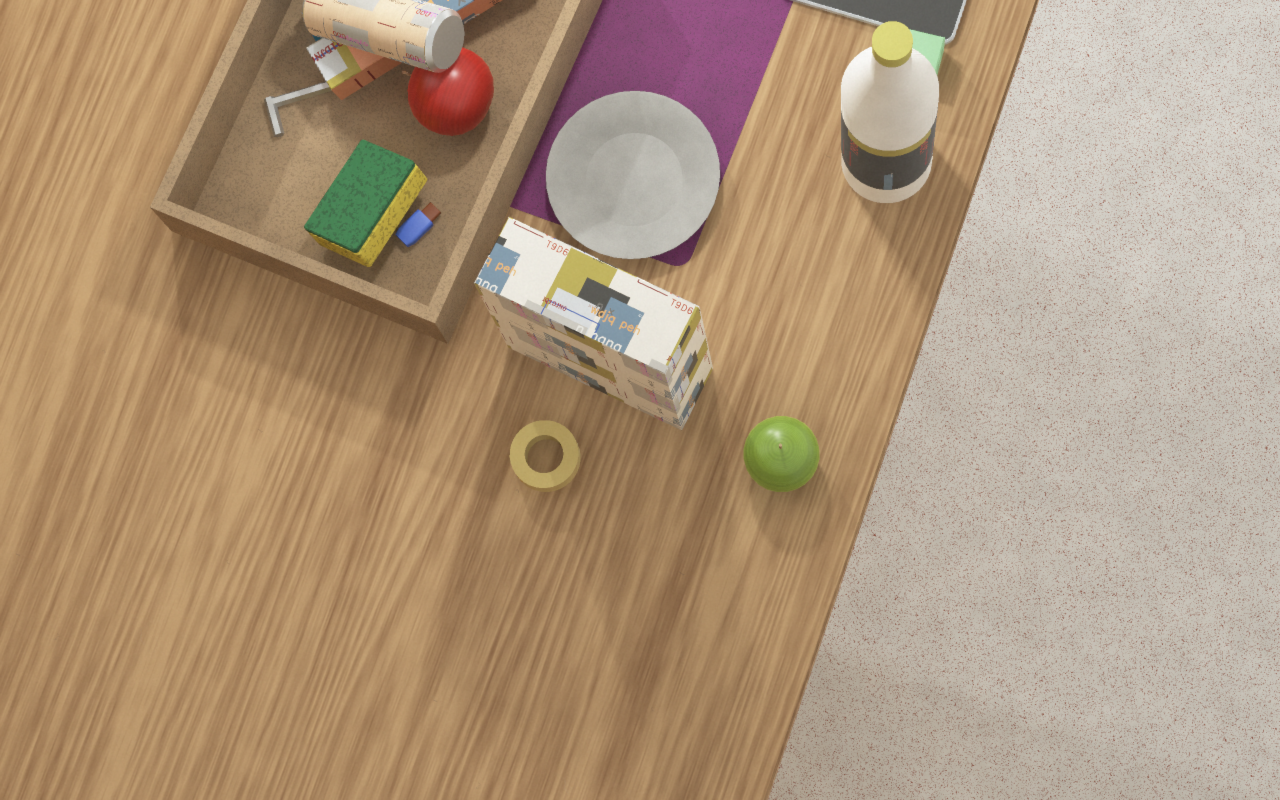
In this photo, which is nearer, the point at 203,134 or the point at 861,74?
the point at 861,74

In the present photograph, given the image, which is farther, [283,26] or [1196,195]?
[1196,195]

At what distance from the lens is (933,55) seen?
229.1 centimetres

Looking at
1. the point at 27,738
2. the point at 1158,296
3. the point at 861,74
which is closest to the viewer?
the point at 861,74

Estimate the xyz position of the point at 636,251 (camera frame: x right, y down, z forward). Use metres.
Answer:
(-0.003, -0.124, 2.293)

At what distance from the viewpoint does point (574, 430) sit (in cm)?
228.4

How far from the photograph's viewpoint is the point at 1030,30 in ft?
10.18

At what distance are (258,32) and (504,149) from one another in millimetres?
245

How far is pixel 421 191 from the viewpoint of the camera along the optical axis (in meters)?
2.33

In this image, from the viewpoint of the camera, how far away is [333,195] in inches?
90.53

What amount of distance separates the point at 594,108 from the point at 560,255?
0.27 meters

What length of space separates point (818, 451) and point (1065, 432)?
2.758 feet

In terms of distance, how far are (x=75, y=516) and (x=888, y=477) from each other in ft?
3.38

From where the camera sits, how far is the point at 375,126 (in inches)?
92.41

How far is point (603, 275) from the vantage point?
6.835 feet

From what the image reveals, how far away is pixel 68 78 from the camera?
7.810 ft

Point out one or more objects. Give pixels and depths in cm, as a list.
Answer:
- box (596,323): 207.6 cm
- plate (632,174): 232.1 cm

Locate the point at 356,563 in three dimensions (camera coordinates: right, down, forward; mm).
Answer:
(-234, 135, 2274)
